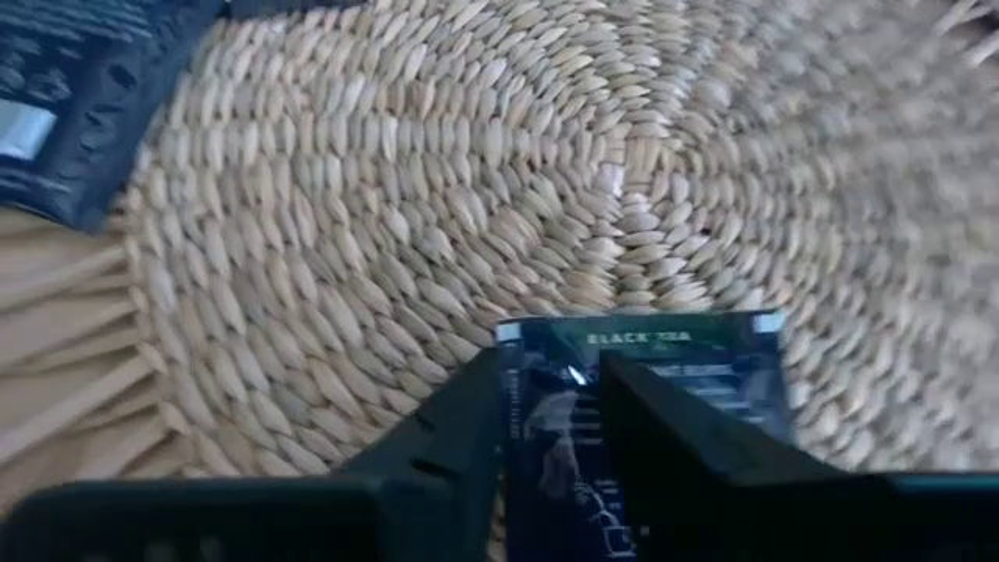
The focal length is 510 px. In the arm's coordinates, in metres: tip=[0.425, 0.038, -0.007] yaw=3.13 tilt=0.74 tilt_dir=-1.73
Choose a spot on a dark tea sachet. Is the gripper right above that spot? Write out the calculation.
Dark tea sachet: pixel (718, 389)
Spot straight below the gripper: (557, 369)
Error right in the picture ≈ 0.028 m
Error up in the picture ≈ -0.006 m
Picture right, in the arm's axes = (cos(yaw), sin(yaw)) = (cos(3.13), sin(3.13)) = (-1.000, 0.012)
Picture up, in the arm's axes = (-sin(yaw), cos(yaw)) = (-0.012, -1.000)
Move = error right × picture right + error up × picture up = 0.028 × (-1.000, 0.012) + (-0.006) × (-0.012, -1.000) = (-0.028, 0.006) m
New position = tip + move = (0.425, 0.038) + (-0.028, 0.006) = (0.397, 0.044) m
Length of the move = √((-0.028)² + 0.006²) = 0.029 m
Lined up (within 0.02 m)? 0.029 ≥ 0.02, so no
